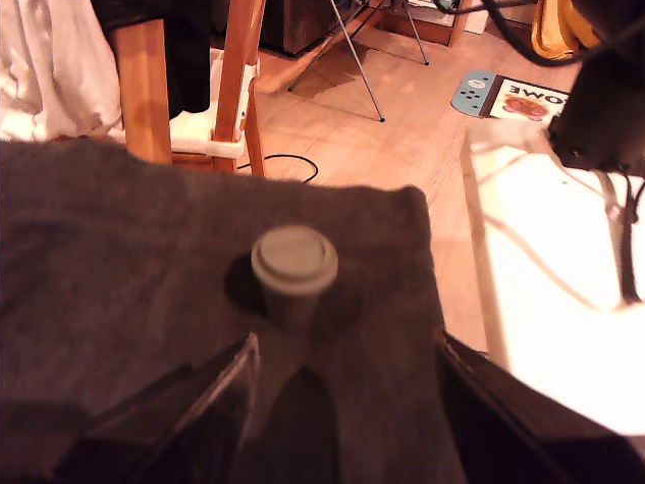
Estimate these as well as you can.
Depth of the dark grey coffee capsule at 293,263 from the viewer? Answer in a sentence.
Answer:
In camera coordinates, the dark grey coffee capsule at 293,263 has a depth of 0.184 metres.
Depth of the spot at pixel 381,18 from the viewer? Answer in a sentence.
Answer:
In camera coordinates, the spot at pixel 381,18 has a depth of 2.473 metres.
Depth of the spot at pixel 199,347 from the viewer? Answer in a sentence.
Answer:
In camera coordinates, the spot at pixel 199,347 has a depth of 0.194 metres.
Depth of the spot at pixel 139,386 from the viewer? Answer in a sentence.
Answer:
In camera coordinates, the spot at pixel 139,386 has a depth of 0.180 metres.
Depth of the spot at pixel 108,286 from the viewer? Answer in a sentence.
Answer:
In camera coordinates, the spot at pixel 108,286 has a depth of 0.212 metres.
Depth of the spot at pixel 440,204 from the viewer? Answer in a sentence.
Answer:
In camera coordinates, the spot at pixel 440,204 has a depth of 1.464 metres.
